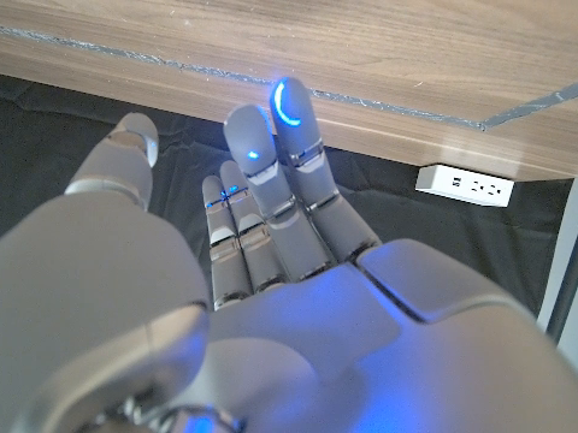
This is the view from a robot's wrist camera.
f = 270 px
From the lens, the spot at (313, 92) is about 31.5 centimeters away.
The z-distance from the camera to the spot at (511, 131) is 31.4 centimeters.
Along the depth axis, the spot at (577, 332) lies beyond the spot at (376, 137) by 8.1 centimeters.
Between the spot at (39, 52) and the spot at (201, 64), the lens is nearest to the spot at (201, 64).
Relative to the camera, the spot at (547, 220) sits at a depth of 53.5 centimeters.
